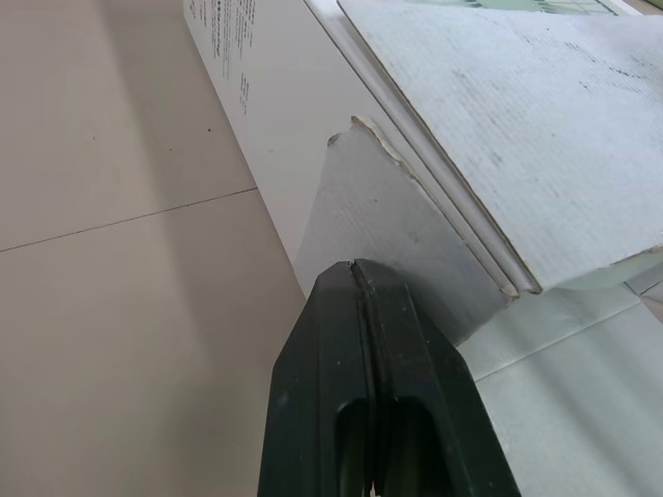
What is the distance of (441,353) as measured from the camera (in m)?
0.065

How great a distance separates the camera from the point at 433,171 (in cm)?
7.6

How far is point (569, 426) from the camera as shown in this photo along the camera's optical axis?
14.5 centimetres

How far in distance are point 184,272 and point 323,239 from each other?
2.28 inches

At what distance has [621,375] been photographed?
0.535ft

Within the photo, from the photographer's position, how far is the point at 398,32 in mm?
93

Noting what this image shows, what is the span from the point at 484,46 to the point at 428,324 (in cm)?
7.6

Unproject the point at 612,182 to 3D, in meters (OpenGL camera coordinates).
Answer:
(0.058, 0.014, -0.083)

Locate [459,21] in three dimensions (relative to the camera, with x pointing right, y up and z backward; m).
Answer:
(0.034, 0.060, -0.106)

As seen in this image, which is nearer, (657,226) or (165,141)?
(657,226)

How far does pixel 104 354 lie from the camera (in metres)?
0.119

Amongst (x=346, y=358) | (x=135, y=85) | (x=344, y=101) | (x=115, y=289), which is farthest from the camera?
(x=135, y=85)

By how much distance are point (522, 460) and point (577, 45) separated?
0.133 metres

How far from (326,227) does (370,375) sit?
0.178 feet

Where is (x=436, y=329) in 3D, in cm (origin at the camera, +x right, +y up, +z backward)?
(1.8, -1.4, -7.0)

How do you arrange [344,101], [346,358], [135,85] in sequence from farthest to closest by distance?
[135,85] > [344,101] > [346,358]

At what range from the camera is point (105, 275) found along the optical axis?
0.134 meters

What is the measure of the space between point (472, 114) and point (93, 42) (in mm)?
205

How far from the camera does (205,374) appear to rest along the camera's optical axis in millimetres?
121

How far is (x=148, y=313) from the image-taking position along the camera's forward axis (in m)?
0.130

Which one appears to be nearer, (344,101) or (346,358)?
(346,358)

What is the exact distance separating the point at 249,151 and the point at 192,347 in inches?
3.21

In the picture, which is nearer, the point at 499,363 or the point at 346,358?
the point at 346,358
